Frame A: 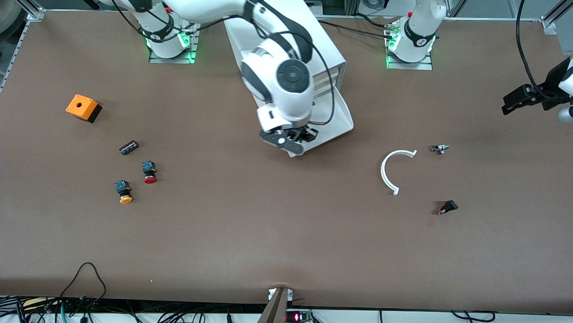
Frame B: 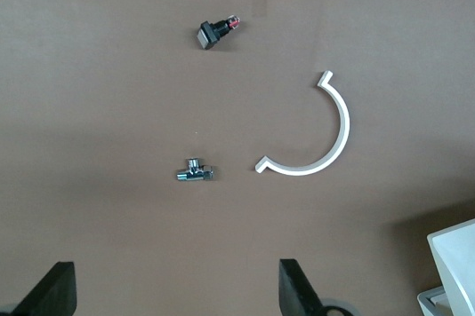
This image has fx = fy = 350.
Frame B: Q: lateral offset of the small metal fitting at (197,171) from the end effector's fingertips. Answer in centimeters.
Right: 0.4 cm.
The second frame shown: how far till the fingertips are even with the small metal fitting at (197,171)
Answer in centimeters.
40.8 cm.
